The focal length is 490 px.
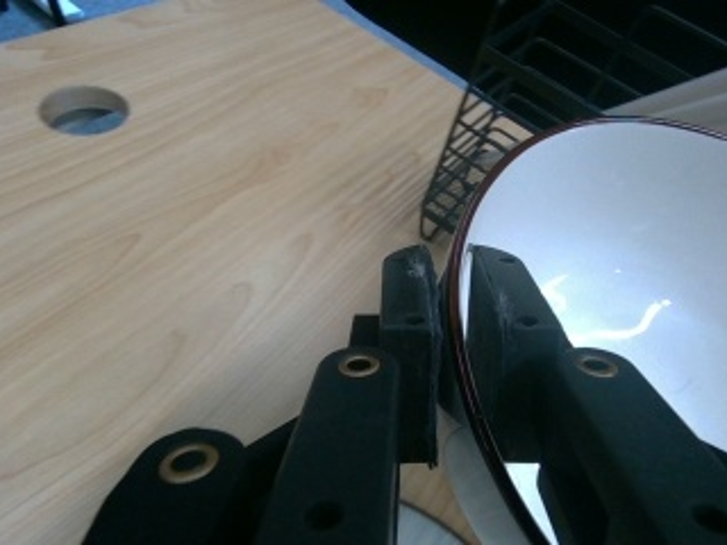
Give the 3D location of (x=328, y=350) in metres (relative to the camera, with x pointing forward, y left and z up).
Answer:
(0.253, 0.017, -0.040)

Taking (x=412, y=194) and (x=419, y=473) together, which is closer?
(x=419, y=473)

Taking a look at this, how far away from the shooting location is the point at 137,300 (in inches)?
9.92

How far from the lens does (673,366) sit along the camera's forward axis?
160 millimetres

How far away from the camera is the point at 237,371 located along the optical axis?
23.9 cm

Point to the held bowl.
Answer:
(582, 196)

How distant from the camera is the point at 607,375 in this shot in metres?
0.07

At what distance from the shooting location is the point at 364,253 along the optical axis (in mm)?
296

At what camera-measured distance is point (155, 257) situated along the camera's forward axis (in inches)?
10.57

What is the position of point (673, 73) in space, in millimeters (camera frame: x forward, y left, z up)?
(232, -154, 99)

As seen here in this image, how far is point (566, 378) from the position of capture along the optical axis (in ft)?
0.21

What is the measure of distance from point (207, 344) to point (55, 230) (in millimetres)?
104

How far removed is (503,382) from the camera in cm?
7.5

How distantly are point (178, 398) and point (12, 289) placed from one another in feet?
0.32

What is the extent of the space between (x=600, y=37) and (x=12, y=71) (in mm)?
357

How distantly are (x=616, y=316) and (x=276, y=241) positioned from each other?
18.8 centimetres

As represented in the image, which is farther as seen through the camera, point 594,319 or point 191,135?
point 191,135

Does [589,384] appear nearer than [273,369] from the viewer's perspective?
Yes
